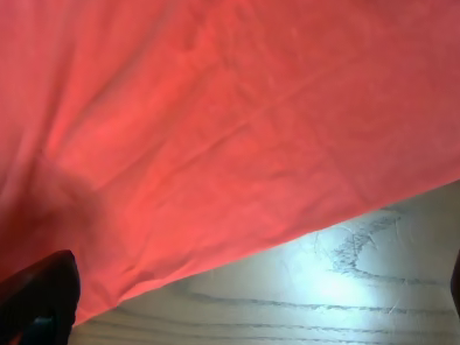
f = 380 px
| the coral cloth at pixel (179, 94) offset from the fingertips along pointing direction | 19.3 centimeters |
| the coral cloth at pixel (179, 94) left or right of hand | Left |
